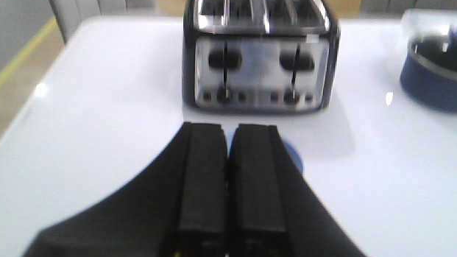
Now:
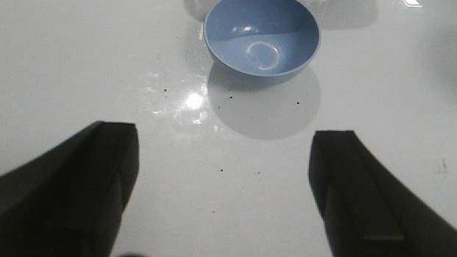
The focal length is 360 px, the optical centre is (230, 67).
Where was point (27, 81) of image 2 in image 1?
[49, 216]
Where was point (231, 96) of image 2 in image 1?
hidden
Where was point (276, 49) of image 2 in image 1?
hidden
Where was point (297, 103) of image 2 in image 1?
hidden
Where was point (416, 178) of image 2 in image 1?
out of view
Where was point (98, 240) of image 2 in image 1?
on the gripper
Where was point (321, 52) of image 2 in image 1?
hidden
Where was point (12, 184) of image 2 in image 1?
on the gripper
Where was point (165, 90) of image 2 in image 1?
hidden
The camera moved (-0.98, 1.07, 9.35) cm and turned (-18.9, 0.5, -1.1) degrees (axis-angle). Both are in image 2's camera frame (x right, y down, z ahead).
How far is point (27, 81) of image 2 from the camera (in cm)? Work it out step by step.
Match in image 1: (49, 216)
Lens distortion: small
Corrected for the turn = (49, 216) rotated by (18.9, -0.5, 1.1) degrees = (57, 87)
Shift in x = 57 - 27 = 30 px
Pixels from centre = 57 - 230 = -173 px
Depth = (focal length · move right - pixels from centre · move ahead) / shift = (360 · (-0.98) - (-173) · 9.35) / 30 = (-352.8 - (-1617.55)) / 30 = 1264.75 / 30 = 42.2 cm
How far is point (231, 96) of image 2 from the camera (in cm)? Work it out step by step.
Match in image 1: hidden, so can't triangulate
Depth by eye ≈ 42.8 cm
